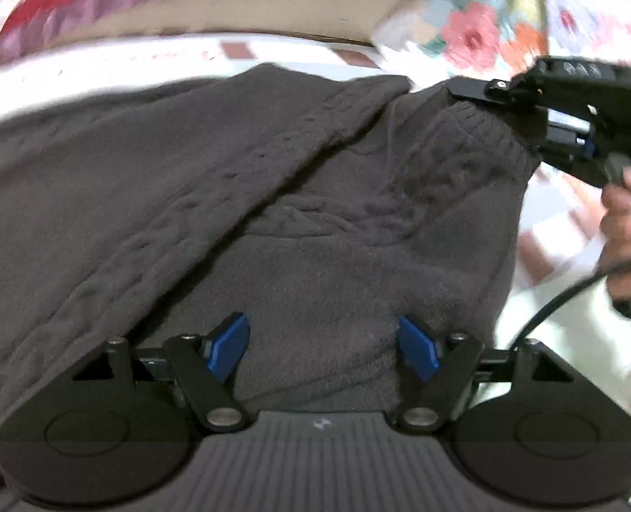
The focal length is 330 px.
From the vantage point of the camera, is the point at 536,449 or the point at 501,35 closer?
the point at 536,449

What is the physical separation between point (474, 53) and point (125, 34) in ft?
2.126

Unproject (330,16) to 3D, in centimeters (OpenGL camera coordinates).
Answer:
(2.4, 39.9, -45.7)

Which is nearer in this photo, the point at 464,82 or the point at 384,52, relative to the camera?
the point at 464,82

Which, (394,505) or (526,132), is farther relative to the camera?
(526,132)

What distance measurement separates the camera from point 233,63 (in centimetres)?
35.4

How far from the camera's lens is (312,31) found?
1.551ft

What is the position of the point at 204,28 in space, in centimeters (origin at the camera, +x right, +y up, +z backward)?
(-16.4, 33.3, -39.0)

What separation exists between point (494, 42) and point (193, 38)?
594 millimetres

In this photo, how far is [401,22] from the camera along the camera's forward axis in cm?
49.9

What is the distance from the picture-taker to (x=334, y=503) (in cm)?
4.3

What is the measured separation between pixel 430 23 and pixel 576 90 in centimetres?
50.9

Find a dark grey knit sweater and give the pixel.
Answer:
(236, 217)

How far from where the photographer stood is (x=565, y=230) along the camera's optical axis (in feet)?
1.227

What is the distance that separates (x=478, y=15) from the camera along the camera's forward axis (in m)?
0.481

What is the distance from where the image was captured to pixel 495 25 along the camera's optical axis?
19.64 inches

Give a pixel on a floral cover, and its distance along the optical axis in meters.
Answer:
[473, 29], 0.508 meters

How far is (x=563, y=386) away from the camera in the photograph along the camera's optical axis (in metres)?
0.061

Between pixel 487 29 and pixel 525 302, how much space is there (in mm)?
589
